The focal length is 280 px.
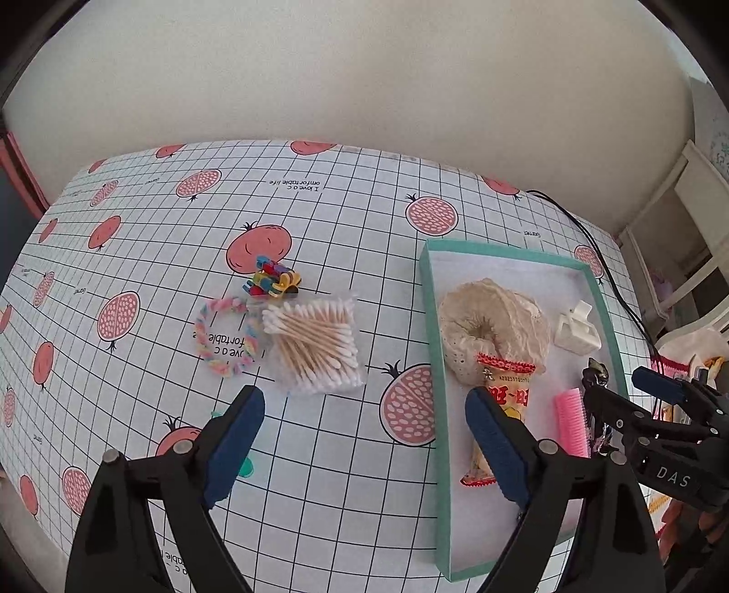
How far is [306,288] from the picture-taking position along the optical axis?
24.8 cm

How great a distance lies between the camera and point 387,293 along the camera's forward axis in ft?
0.831

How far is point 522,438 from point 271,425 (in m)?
0.169

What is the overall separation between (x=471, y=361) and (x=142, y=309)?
0.310 m

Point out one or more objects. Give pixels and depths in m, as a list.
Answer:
- pomegranate-print tablecloth (346,219): 0.294 m

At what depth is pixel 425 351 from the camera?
0.232 meters

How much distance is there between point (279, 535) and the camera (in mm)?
144

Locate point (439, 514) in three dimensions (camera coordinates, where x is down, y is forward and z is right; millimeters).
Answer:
(156, 158, 57)

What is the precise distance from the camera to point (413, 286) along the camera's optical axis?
0.264m

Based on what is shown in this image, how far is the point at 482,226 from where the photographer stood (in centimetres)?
32.9

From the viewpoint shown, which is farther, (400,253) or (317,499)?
(400,253)

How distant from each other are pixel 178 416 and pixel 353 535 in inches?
6.41

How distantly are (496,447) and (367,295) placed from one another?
184 millimetres

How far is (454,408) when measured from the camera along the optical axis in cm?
20.8

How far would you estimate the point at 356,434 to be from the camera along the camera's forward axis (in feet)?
0.624

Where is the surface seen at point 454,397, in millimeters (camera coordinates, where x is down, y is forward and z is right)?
(76, 212, 76)

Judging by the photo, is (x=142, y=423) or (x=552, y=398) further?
(x=552, y=398)
